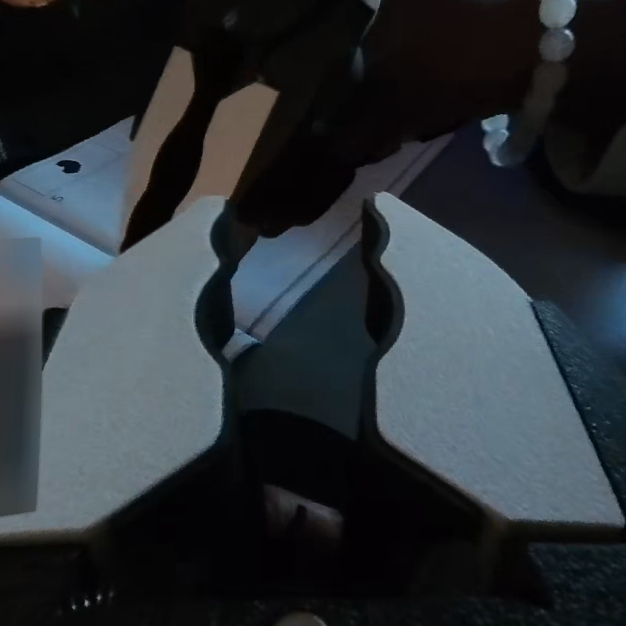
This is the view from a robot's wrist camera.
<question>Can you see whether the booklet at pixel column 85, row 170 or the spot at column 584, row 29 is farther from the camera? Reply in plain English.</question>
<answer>Of the booklet at pixel column 85, row 170 and the spot at column 584, row 29, the one farther from the camera is the booklet at pixel column 85, row 170.</answer>
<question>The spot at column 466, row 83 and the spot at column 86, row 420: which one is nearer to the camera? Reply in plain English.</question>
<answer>Checking the spot at column 466, row 83 against the spot at column 86, row 420, the one with less depth is the spot at column 86, row 420.</answer>
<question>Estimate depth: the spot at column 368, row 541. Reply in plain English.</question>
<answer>The distance from the camera to the spot at column 368, row 541 comes out to 17.7 centimeters.</answer>
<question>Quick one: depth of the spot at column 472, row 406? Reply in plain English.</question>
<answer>Looking through the camera, the spot at column 472, row 406 is about 7.9 centimeters away.</answer>
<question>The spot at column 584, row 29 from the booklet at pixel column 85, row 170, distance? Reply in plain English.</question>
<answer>The distance separating the spot at column 584, row 29 and the booklet at pixel column 85, row 170 is roughly 25.0 centimeters.</answer>
